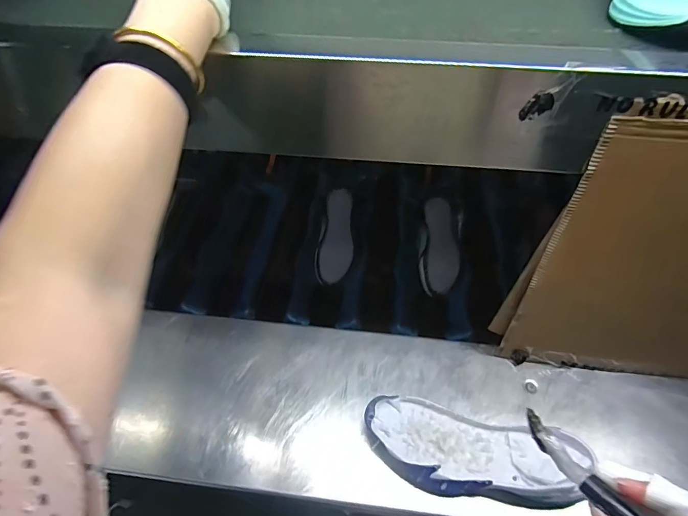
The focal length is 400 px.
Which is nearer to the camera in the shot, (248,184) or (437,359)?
(437,359)

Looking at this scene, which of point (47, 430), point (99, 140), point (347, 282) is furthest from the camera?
point (347, 282)

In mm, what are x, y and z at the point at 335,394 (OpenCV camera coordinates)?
(-12, 193, 560)

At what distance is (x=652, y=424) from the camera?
52.9cm

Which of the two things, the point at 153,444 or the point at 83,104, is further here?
the point at 153,444

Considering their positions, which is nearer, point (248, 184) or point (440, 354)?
point (440, 354)

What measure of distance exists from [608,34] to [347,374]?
1.592 ft

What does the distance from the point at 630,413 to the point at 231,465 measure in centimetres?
53.4

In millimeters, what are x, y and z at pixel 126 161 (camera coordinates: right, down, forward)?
(-119, -53, 216)

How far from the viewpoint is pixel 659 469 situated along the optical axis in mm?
495

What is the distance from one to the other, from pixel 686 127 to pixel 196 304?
0.703 metres

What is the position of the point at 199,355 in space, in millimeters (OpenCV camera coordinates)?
(-219, 148, 597)

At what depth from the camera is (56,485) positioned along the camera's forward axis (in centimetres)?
13.7

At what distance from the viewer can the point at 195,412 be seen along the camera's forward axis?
54.3 cm

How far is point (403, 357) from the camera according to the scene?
592 millimetres

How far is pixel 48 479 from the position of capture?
0.442ft

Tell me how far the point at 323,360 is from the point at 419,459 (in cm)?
18.7

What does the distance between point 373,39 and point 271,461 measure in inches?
19.48

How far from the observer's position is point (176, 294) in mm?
721

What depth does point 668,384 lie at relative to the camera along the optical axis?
564 millimetres

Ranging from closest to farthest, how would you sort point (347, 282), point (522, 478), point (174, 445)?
point (522, 478) < point (174, 445) < point (347, 282)

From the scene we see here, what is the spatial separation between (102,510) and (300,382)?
425 millimetres

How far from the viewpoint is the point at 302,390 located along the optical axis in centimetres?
56.3
